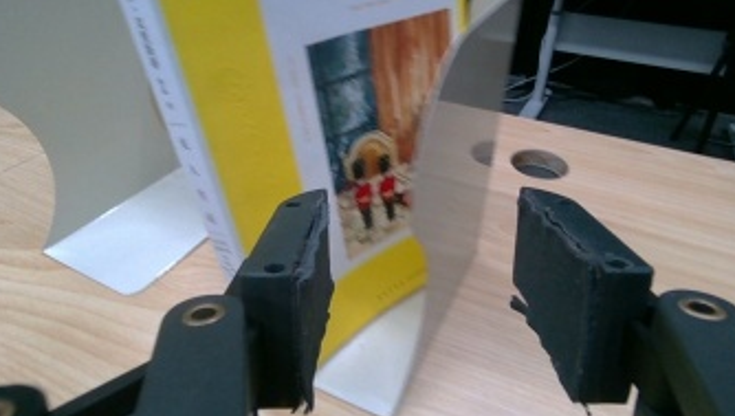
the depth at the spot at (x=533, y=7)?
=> 1.825m
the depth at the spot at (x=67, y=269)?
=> 0.309m
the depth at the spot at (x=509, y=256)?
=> 0.317m
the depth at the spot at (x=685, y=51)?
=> 1.605m
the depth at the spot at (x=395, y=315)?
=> 0.276m
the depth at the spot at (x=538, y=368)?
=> 0.250m
